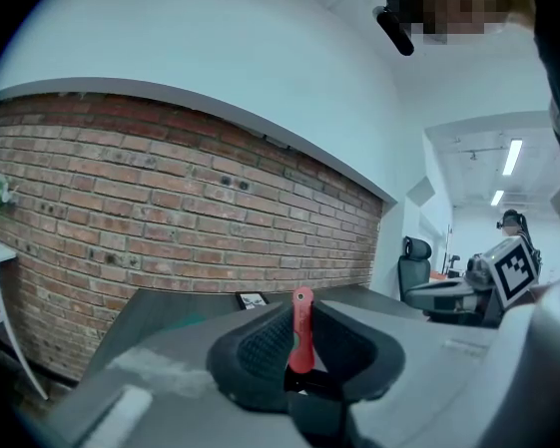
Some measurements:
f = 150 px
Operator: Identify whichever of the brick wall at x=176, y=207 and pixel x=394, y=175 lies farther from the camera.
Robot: pixel x=394, y=175
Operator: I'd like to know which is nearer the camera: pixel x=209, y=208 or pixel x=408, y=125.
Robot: pixel x=209, y=208
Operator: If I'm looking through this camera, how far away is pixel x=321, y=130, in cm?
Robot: 57.6 cm
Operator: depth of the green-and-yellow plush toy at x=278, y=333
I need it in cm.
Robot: I don't see the green-and-yellow plush toy anywhere in the frame.
